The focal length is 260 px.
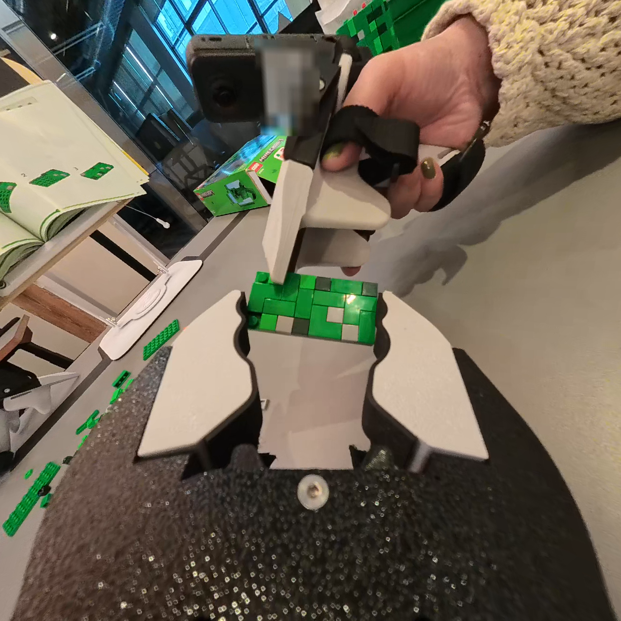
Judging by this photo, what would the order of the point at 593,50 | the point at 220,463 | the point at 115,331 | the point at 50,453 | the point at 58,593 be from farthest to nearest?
the point at 115,331, the point at 50,453, the point at 593,50, the point at 220,463, the point at 58,593

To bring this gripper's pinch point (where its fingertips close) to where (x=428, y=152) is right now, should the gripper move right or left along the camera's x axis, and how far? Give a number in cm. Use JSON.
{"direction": "right", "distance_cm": 7.6}

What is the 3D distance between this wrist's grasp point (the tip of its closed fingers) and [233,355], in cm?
6.8

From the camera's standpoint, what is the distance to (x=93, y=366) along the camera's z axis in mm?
461

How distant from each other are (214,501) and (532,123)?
24.8 centimetres

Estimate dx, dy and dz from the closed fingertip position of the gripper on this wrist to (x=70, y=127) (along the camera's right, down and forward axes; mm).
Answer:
(-369, -273, 256)

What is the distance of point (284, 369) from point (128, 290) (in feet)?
13.053

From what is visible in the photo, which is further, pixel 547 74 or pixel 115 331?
pixel 115 331

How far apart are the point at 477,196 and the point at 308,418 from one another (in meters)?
0.231

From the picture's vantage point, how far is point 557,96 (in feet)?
0.504

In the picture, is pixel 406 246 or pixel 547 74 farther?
pixel 406 246

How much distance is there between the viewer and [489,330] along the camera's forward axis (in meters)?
0.152

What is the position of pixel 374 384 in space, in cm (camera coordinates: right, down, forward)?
(1.9, 2.2, 7.6)

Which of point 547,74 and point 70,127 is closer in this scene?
point 547,74

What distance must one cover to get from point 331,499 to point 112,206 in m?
0.538

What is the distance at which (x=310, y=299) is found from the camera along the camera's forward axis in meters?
0.133

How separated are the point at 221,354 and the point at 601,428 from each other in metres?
0.152

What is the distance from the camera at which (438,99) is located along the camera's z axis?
15.2 centimetres

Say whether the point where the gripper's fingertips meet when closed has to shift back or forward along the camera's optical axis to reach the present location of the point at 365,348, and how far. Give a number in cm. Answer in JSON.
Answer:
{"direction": "forward", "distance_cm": 4.4}

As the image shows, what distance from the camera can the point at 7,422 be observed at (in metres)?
0.401

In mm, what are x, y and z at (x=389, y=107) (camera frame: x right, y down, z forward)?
(44, -114, 146)

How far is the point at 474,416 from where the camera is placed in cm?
6.8

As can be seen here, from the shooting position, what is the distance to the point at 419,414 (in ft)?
0.223

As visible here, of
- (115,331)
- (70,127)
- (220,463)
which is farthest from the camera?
(115,331)

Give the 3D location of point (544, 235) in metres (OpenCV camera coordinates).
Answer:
(0.154, -0.049, 0.171)

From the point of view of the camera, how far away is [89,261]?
309.3 centimetres

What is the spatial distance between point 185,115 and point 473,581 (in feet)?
20.077
